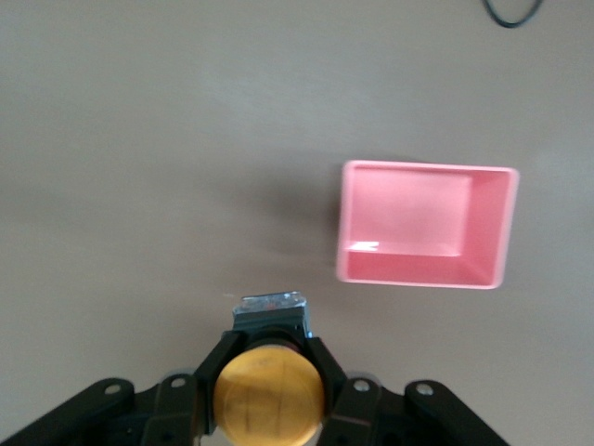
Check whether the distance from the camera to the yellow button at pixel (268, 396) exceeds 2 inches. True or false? true
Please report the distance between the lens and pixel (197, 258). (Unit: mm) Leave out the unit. 398
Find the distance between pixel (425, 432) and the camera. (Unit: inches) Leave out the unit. 4
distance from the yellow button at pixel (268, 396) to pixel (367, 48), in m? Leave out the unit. 0.33
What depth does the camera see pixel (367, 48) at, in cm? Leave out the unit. 35
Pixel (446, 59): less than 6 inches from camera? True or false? false
